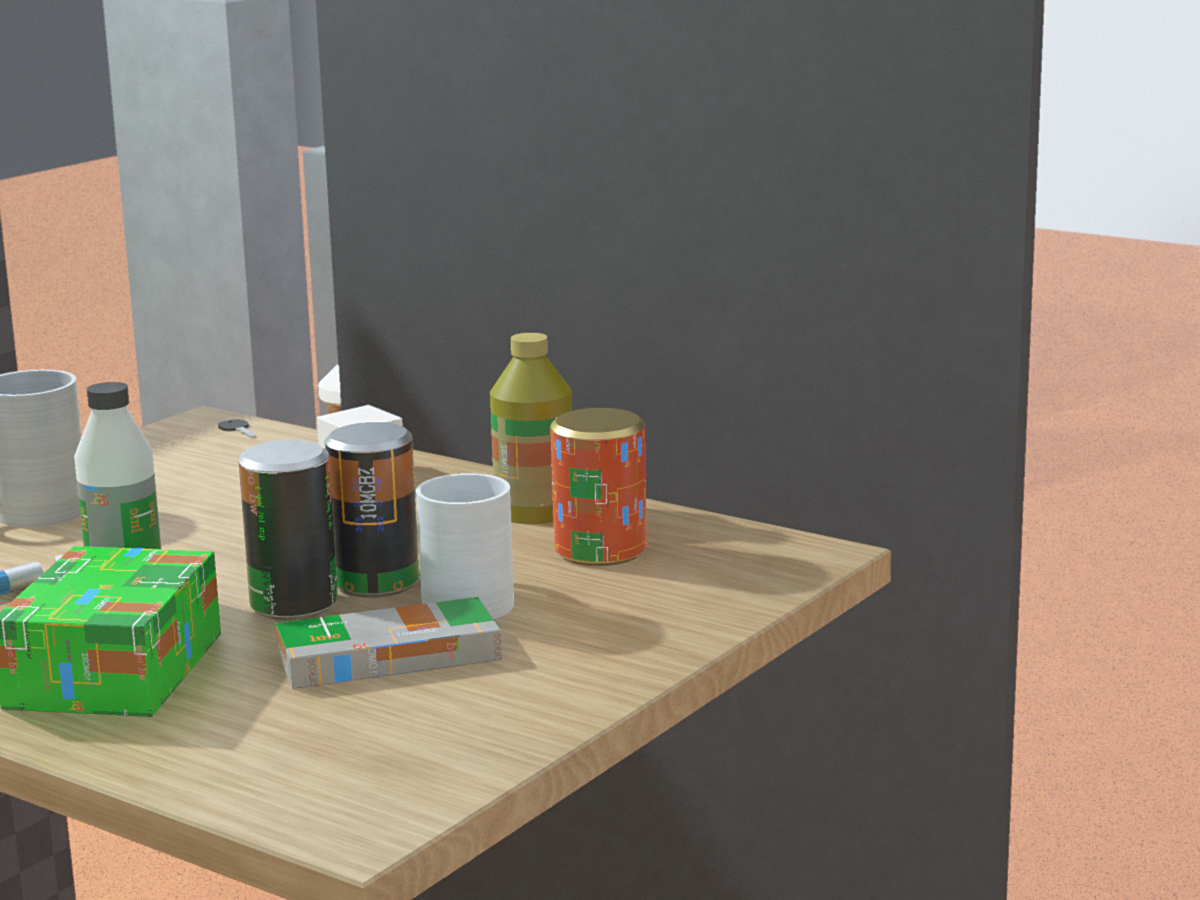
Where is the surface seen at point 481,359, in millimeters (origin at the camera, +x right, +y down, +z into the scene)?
(-121, -92, 2169)

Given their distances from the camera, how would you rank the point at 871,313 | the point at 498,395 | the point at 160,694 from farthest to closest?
1. the point at 871,313
2. the point at 498,395
3. the point at 160,694

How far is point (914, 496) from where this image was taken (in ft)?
6.28

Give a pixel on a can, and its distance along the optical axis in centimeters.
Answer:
(373, 508), 159.1 centimeters

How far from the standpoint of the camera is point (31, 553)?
5.660ft

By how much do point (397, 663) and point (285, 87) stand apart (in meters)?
2.47

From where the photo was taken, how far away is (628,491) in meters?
1.66

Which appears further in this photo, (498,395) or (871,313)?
(871,313)

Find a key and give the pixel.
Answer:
(236, 426)

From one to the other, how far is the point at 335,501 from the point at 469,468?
31.9 centimetres

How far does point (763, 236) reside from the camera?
6.345ft

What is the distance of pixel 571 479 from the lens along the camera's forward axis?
165.0 centimetres

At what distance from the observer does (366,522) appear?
5.230 feet

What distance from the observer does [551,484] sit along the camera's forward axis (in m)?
1.76

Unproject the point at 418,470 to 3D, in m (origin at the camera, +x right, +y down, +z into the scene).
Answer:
(-0.163, 0.018, 1.906)

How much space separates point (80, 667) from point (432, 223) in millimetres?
849

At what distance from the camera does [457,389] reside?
219.9 cm

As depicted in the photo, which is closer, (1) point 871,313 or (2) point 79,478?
(2) point 79,478

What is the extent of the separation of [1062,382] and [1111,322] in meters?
0.55
